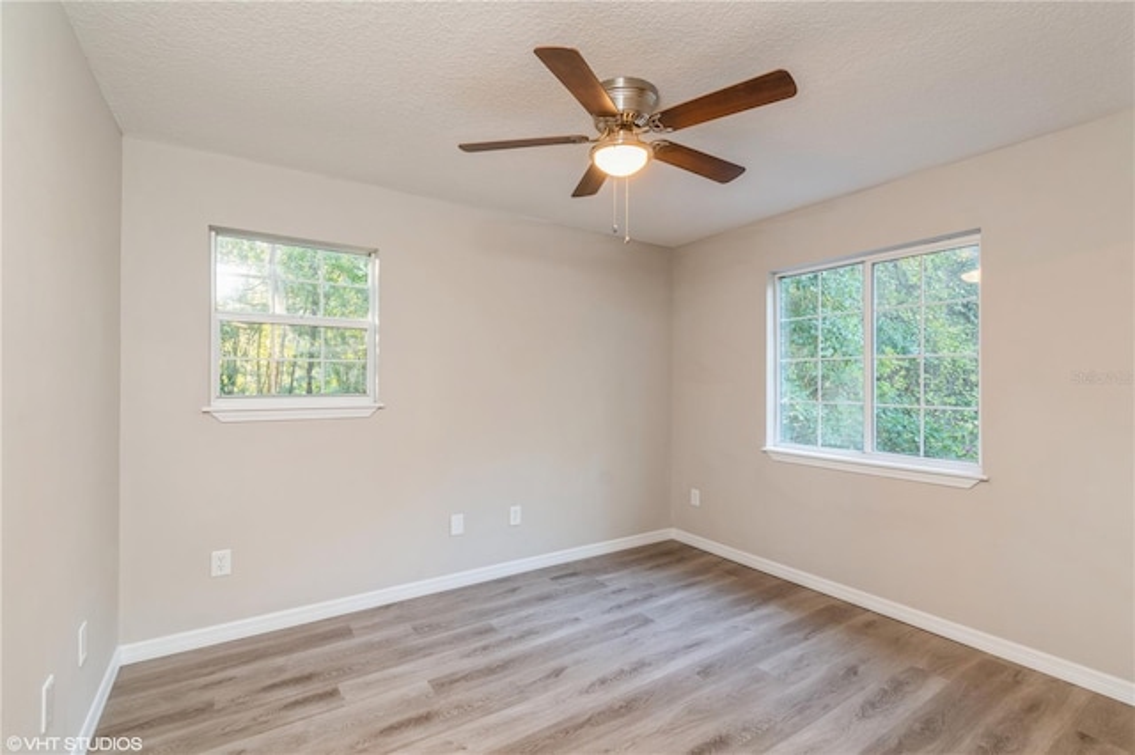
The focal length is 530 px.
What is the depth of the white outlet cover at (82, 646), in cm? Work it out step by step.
Endpoints: (82, 621), (81, 666)
True size ~ 15.7 cm
Size in the image = sqrt((82 - 81)**2 + (666 - 621)**2) = 45 px
Depth = focal length * true size / size in the image = 530 * 15.7 / 45 = 184.9 cm
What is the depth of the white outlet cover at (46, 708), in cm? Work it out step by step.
Endpoints: (48, 674), (42, 735)
True size ~ 17.6 cm
Size in the image = sqrt((48 - 42)**2 + (735 - 674)**2) = 61 px
Depth = focal length * true size / size in the image = 530 * 17.6 / 61 = 152.9 cm
